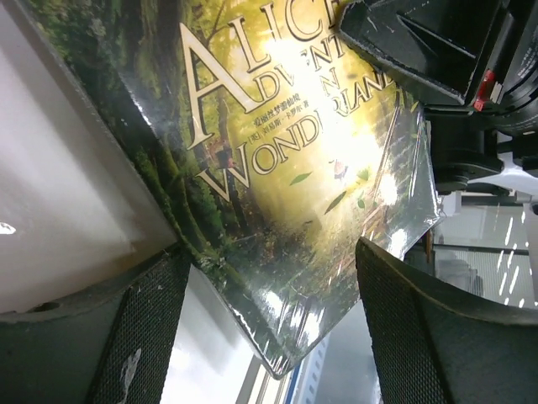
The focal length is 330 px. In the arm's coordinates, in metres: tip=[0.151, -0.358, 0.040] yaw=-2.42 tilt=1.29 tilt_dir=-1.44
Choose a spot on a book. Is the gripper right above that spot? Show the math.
Book: at (277, 151)
Where the gripper would land: (269, 244)
Offset right in the image ≈ -0.012 m, after correcting for the viewing angle (in raw pixels, the point is right of the landing spot)
Offset up in the image ≈ 0.040 m
Image right, in the arm's axes = (cos(yaw), sin(yaw)) = (cos(-2.42), sin(-2.42)) = (-0.751, -0.661)
Image up, in the arm's axes = (-sin(yaw), cos(yaw)) = (0.661, -0.751)
Move = offset right × image right + offset up × image up = -0.012 × (-0.751, -0.661) + 0.040 × (0.661, -0.751) = (0.035, -0.022) m
Target = tip + move = (0.151, -0.358) + (0.035, -0.022) = (0.186, -0.380) m
Distance to move = √(0.035² + (-0.022)²) = 0.041 m
Lined up (within 0.02 m)? 0.041 ≥ 0.02, so no
